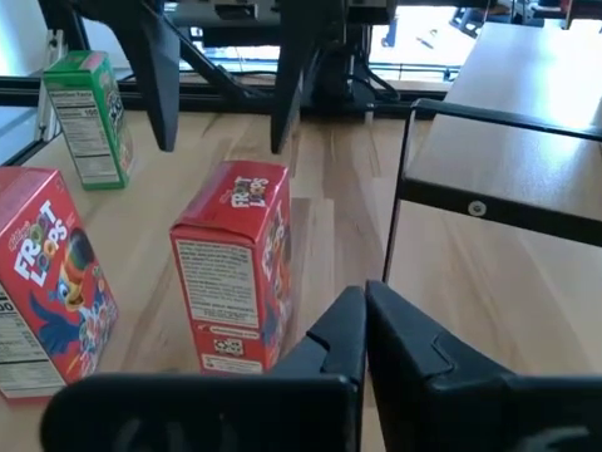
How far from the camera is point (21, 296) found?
204 mm

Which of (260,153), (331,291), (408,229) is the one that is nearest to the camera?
(331,291)

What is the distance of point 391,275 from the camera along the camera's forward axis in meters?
0.34

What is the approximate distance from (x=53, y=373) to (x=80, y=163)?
25.2 cm

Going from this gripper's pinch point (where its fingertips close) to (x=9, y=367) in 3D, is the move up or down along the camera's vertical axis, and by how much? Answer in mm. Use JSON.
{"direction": "down", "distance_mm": 58}

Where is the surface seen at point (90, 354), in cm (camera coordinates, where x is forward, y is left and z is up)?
(26.4, 13.2, -8.1)

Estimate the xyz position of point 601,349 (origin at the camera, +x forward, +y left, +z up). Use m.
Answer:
(0.275, -0.214, -0.088)

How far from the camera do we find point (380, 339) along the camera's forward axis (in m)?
0.08

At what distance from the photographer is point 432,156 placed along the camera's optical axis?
0.20m

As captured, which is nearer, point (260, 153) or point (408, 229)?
point (408, 229)

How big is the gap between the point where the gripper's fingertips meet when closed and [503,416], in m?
0.07

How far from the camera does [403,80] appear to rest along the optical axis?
26.94 inches

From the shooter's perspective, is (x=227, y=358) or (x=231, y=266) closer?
(x=231, y=266)

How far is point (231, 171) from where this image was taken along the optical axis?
9.04 inches

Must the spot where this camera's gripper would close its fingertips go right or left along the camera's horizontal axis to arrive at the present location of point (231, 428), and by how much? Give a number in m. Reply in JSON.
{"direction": "left", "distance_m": 0.024}

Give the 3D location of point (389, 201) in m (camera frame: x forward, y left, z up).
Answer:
(0.426, -0.094, 0.026)

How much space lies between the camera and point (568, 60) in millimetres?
340

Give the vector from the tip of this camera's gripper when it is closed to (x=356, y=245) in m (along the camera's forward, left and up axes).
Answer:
(0.261, -0.034, 0.001)

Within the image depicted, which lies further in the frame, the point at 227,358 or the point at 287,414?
the point at 227,358

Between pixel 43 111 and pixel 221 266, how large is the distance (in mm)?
476

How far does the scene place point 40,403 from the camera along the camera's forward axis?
25.2 cm

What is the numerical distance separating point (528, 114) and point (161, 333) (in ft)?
0.93

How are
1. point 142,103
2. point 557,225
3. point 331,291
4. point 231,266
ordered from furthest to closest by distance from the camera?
point 142,103 → point 331,291 → point 231,266 → point 557,225

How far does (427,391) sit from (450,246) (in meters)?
0.33

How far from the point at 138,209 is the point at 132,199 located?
22 mm

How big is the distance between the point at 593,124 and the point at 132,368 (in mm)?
326

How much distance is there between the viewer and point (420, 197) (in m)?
0.18
